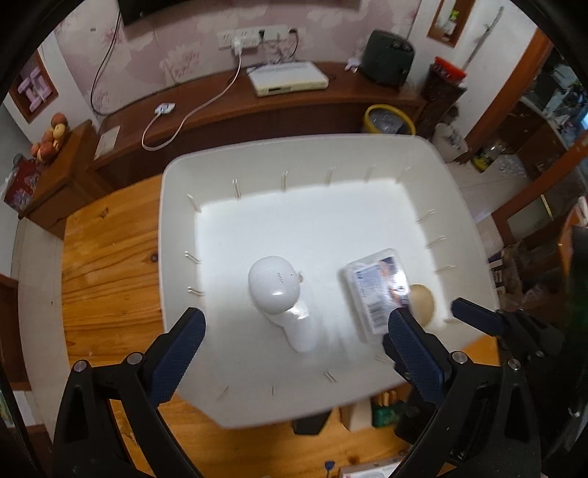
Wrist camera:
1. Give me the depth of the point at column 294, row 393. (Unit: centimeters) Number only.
17.3
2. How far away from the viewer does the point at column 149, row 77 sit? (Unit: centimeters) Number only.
69.0
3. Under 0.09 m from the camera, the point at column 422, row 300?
No
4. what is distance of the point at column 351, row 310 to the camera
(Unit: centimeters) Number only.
23.5
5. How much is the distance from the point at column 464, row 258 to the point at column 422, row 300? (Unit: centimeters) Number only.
7.1
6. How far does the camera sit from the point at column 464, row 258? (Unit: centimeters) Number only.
20.7
